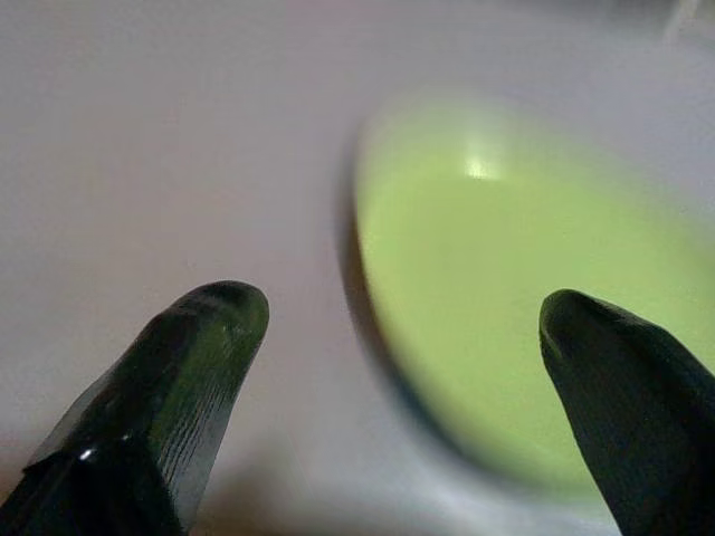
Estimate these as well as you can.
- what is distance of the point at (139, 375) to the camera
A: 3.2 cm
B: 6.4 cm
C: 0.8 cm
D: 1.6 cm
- B
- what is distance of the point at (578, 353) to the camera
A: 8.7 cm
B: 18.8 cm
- A
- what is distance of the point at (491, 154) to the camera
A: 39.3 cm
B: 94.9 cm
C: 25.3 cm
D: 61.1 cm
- C
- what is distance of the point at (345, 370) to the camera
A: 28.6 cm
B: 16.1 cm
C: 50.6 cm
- B
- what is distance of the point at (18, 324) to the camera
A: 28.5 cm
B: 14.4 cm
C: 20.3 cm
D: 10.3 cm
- B
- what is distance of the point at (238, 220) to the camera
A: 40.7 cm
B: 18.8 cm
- B
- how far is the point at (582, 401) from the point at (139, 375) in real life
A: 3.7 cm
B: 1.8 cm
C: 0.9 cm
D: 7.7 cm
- D
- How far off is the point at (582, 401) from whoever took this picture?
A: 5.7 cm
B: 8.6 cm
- B
